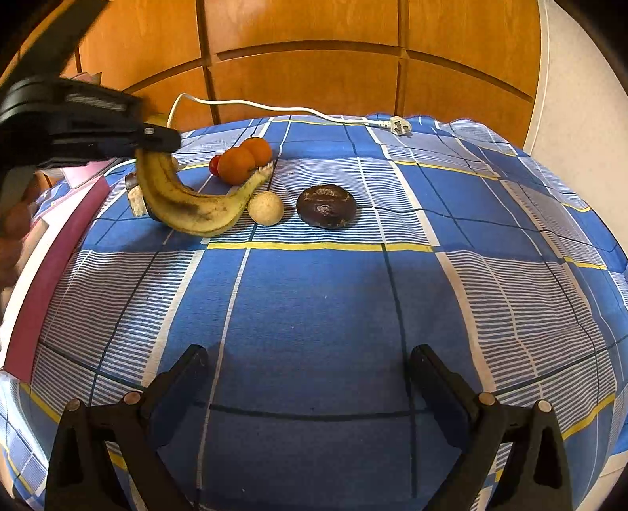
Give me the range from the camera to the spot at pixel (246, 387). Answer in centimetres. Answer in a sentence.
In this image, the depth of the spot at pixel (246, 387) is roughly 9.5 centimetres.

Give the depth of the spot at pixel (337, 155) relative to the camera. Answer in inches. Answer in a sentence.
Along the camera's viewing axis, the spot at pixel (337, 155) is 10.8 inches out.

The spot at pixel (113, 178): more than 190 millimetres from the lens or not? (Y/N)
Y.

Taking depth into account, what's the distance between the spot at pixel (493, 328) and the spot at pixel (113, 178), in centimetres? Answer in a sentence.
The spot at pixel (493, 328) and the spot at pixel (113, 178) are 50.8 centimetres apart.

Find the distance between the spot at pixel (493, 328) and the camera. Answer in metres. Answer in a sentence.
The range from the camera to the spot at pixel (493, 328) is 0.109 metres.

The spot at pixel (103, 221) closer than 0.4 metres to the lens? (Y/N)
Y.

